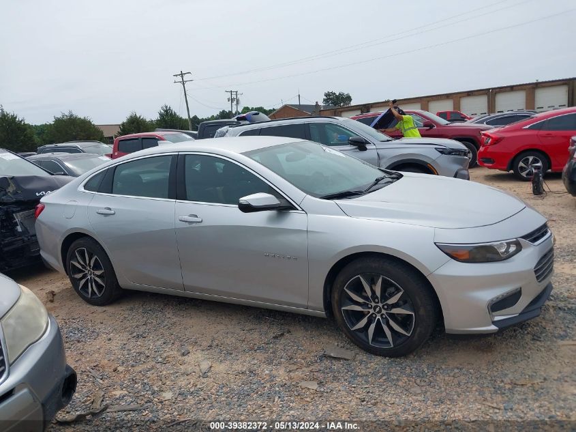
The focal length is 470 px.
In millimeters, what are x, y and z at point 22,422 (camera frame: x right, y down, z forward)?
(-1231, 956, 2160)

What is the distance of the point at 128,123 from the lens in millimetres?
47281

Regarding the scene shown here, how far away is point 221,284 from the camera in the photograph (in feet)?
12.9

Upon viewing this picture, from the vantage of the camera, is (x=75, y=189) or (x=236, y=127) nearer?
(x=75, y=189)

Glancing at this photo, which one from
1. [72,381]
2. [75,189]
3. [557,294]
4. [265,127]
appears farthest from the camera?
[265,127]

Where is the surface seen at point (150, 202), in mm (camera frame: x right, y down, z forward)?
(-1264, -126, 4305)

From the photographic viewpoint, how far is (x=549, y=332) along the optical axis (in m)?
3.45

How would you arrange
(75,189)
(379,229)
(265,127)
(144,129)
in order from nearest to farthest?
(379,229)
(75,189)
(265,127)
(144,129)

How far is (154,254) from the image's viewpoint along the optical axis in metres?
4.23

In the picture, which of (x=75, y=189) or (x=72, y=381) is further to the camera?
(x=75, y=189)

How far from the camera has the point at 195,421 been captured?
2902mm

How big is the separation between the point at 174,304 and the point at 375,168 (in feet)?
8.02

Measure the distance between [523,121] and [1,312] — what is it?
10.3 m

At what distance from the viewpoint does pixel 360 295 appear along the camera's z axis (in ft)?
11.0

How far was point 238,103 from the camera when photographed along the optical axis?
70.3 meters

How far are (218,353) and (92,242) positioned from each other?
1.87m

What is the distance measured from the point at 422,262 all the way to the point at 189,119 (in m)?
54.0

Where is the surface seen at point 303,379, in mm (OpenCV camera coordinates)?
(108, 1122, 3213)

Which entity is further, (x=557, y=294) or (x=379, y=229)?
(x=557, y=294)

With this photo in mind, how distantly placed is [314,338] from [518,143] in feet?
25.5

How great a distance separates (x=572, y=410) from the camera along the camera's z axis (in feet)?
8.63

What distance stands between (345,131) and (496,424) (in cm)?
604

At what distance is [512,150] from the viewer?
31.8 ft
